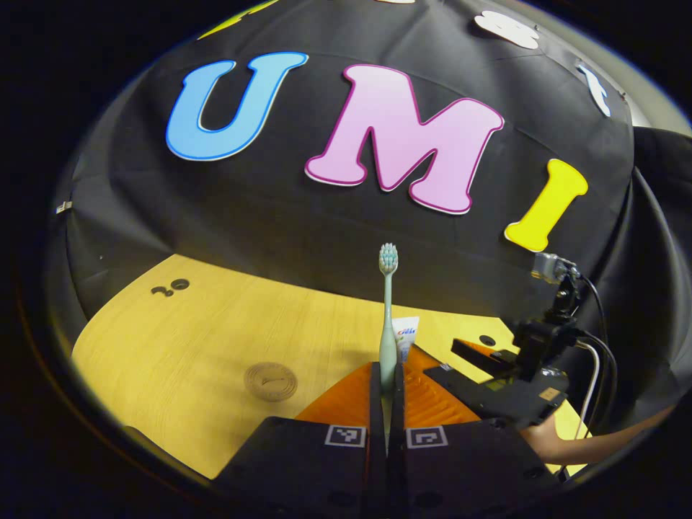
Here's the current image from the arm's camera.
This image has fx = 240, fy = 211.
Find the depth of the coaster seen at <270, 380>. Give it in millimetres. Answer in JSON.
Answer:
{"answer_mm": 318}
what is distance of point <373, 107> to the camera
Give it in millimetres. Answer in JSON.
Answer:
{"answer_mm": 354}
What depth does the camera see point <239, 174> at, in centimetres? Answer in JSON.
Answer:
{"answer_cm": 42.9}
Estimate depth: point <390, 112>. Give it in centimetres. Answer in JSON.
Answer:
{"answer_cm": 35.7}
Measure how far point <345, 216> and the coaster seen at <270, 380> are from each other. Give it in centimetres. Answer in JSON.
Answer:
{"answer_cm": 38.8}
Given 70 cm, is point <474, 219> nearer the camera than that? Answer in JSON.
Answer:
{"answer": true}
